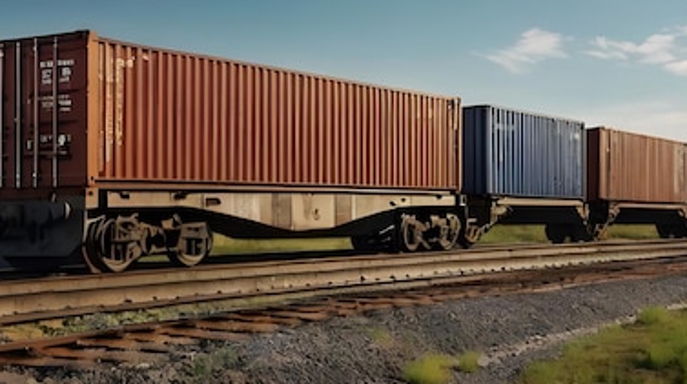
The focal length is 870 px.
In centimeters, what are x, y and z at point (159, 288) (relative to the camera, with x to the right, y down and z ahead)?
(-258, 136, 1268)

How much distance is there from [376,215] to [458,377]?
32.6 feet

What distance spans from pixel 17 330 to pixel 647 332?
852cm

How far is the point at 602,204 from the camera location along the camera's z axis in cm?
2697

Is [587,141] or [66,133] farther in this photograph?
[587,141]

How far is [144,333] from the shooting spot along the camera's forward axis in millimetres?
9621

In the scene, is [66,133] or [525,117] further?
[525,117]

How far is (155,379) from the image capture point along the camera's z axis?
791 centimetres

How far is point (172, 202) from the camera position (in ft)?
48.8

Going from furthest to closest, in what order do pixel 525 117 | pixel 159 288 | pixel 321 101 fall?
1. pixel 525 117
2. pixel 321 101
3. pixel 159 288

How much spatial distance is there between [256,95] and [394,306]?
6.14m

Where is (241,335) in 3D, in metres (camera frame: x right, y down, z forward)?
(-1.10, 1.57, 9.73)

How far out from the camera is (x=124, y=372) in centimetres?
795

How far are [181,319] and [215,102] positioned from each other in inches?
230

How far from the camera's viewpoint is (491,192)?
71.8 feet

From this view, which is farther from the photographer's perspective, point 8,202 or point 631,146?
point 631,146

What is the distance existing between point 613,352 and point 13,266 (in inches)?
394

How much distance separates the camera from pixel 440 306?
12.2m

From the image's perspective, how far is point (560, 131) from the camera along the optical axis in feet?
81.5

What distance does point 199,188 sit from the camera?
15.3 metres

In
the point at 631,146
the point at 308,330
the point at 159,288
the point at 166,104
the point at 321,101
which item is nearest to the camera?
the point at 308,330

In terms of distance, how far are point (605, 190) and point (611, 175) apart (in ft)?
2.01

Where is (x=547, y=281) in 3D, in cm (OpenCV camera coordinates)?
(375, 165, 1573)
